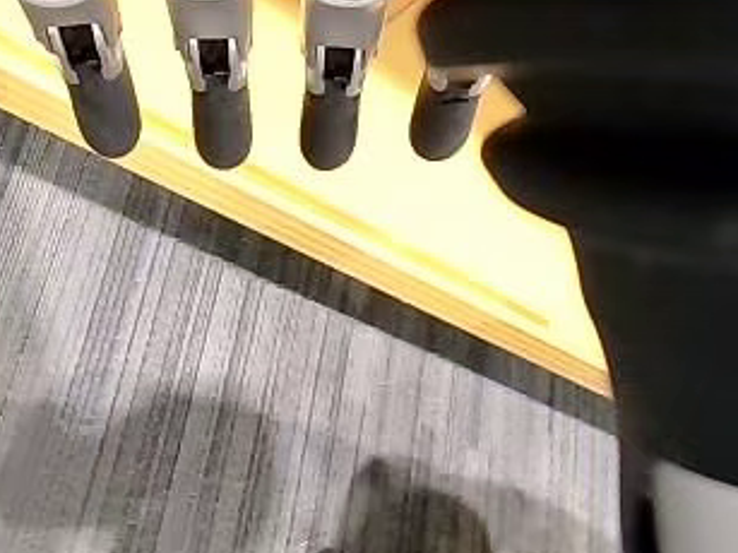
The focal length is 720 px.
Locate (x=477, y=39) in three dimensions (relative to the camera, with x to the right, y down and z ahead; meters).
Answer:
(0.009, -0.021, 0.065)

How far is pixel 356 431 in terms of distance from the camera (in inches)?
27.58

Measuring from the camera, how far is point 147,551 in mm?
545

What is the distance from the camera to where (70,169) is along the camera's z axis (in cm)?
58.0

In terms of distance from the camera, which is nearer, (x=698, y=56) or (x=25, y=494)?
(x=698, y=56)

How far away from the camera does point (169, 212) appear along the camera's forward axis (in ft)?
2.060

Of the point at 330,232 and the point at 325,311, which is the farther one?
the point at 325,311

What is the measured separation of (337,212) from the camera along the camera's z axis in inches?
18.55

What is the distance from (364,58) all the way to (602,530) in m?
0.866

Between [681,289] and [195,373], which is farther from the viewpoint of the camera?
[195,373]

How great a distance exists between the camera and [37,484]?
0.503m

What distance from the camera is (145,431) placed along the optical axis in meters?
0.564

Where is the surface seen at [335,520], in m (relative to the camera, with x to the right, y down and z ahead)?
(-0.032, 0.222, 0.662)

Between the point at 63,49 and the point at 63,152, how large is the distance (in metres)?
0.492

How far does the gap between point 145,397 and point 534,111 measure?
55.1 centimetres

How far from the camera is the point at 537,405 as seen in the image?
86.7cm

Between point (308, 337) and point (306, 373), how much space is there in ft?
0.114

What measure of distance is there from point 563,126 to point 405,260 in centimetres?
43.7

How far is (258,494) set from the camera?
61.9cm

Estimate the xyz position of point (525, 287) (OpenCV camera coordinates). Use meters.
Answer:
(0.118, 0.008, 0.571)

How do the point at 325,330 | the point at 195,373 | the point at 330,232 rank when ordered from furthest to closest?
1. the point at 325,330
2. the point at 195,373
3. the point at 330,232

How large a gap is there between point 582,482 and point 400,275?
1.656ft

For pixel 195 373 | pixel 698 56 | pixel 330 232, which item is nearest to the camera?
pixel 698 56
